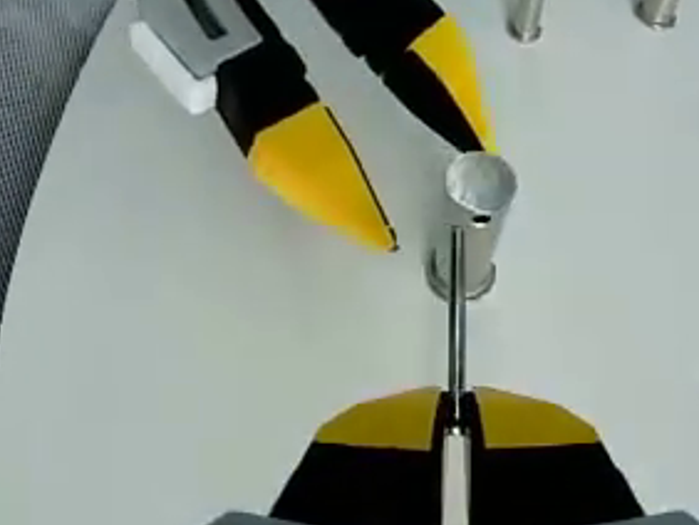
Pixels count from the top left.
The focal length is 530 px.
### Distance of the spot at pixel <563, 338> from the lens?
approx. 0.179 metres

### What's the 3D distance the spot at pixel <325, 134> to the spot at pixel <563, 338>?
approx. 0.112 metres

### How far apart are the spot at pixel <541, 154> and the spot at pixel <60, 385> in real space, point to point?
approx. 0.225 metres

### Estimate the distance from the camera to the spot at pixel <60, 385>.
approx. 0.187 metres

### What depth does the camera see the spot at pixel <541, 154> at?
approx. 0.212 metres

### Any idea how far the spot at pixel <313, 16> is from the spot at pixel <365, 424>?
approx. 0.232 metres

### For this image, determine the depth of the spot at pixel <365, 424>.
approx. 0.099 metres

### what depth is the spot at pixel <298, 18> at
approx. 0.262 metres

